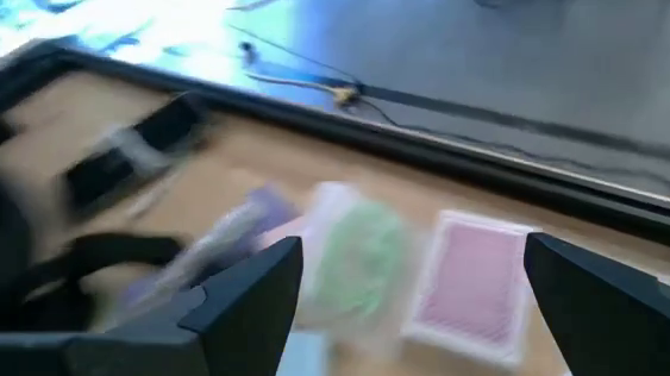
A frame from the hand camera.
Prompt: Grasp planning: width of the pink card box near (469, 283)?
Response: 6.6 centimeters

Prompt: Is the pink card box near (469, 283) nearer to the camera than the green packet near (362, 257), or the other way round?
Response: The pink card box

